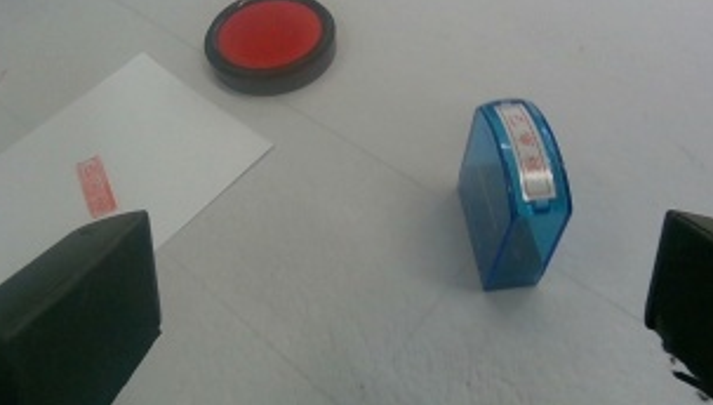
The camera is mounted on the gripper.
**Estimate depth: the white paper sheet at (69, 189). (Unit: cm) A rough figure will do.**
24 centimetres.

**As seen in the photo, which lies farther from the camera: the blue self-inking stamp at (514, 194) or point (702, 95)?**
Point (702, 95).

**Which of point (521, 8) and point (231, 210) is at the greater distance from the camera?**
Point (521, 8).

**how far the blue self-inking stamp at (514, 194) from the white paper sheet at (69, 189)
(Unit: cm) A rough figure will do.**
20 centimetres.

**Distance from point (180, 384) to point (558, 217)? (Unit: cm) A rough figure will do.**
14 centimetres.

